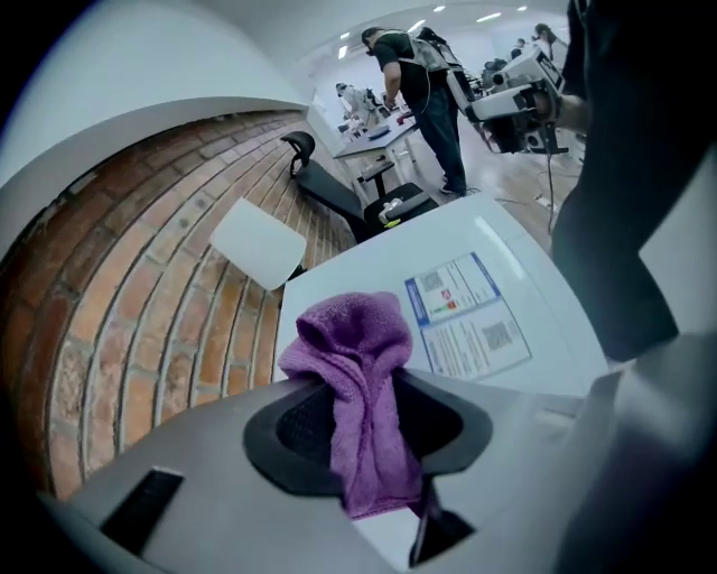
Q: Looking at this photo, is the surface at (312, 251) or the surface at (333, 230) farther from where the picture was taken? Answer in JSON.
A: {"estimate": "surface at (333, 230)"}
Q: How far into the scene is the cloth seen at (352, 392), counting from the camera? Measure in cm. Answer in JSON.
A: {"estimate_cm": 7.1}
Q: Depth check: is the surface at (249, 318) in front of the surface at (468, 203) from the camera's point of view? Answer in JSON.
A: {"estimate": false}
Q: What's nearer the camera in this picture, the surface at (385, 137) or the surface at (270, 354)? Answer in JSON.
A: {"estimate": "surface at (270, 354)"}
